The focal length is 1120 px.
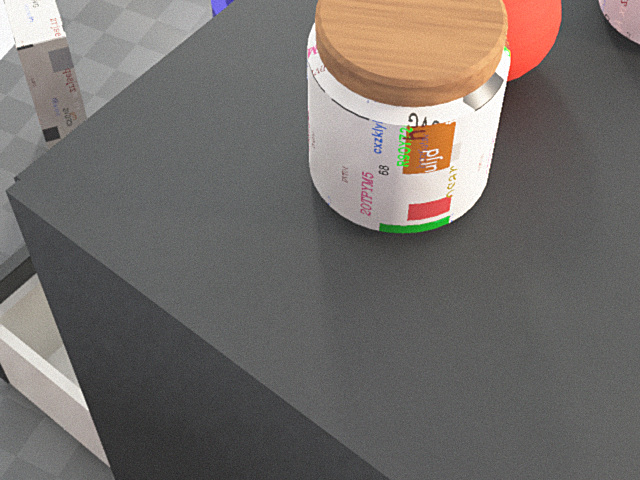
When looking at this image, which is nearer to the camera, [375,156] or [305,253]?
[375,156]

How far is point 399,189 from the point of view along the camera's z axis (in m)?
0.469

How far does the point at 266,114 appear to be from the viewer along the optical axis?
54.3 cm

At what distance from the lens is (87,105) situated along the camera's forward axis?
1064mm

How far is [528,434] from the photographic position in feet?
1.462

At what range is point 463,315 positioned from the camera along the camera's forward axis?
0.477 metres

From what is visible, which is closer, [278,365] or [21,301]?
[278,365]

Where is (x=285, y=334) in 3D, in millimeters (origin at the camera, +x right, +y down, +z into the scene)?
(-15, 40, 472)

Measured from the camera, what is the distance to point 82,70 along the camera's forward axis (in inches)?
42.92

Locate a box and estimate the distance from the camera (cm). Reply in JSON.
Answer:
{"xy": [47, 66], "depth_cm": 86.9}

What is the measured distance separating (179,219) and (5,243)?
0.510 m

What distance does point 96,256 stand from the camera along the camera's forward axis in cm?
49.5

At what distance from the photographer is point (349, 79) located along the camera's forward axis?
0.433 m

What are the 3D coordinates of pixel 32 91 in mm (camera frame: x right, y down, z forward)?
(-227, -117, 884)

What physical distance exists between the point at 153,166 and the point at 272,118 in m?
0.063

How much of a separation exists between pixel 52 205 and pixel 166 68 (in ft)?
0.319

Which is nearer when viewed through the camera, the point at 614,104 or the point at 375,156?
the point at 375,156

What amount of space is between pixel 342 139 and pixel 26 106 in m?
0.676
